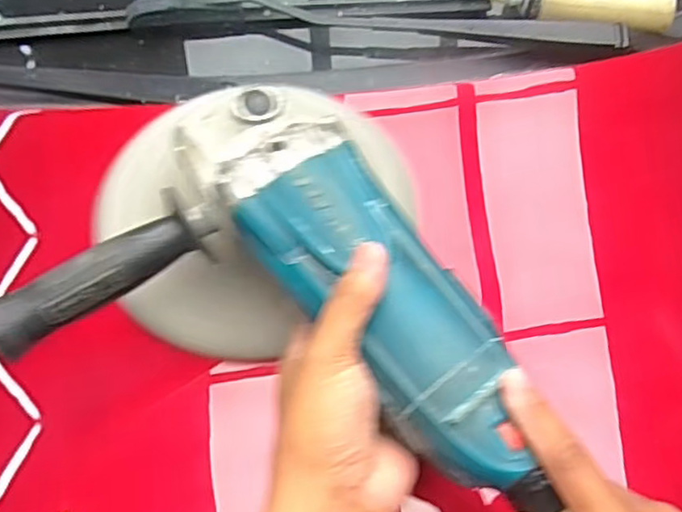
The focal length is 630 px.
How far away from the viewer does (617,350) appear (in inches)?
19.29

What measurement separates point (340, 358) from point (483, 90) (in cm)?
38.5

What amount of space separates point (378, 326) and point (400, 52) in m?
0.40

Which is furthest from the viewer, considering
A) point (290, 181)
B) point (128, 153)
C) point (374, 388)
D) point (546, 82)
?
point (546, 82)

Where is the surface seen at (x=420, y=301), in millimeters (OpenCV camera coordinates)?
(44, 24, 334)

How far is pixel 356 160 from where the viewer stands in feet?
1.24

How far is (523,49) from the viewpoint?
2.098 ft

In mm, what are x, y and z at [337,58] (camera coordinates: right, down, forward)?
(1, -197, 642)

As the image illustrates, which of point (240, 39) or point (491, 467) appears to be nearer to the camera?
point (491, 467)

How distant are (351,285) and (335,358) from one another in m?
0.04

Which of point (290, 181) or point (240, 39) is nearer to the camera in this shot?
point (290, 181)

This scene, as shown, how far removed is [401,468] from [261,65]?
0.45 meters

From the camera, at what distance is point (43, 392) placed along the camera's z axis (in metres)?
1.52

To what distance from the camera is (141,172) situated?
510mm

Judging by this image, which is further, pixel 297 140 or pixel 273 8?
pixel 273 8

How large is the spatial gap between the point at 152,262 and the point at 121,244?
0.062 feet

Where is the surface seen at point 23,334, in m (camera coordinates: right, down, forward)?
(-0.160, 0.041, 0.367)

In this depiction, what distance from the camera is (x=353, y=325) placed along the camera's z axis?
0.32 meters

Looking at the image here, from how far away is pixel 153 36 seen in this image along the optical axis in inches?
24.73

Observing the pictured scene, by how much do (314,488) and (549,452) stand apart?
11.0cm

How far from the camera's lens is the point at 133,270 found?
1.253 feet

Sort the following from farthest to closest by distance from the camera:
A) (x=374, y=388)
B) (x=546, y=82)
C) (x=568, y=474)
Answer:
(x=546, y=82)
(x=374, y=388)
(x=568, y=474)

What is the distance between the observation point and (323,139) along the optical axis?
14.72 inches
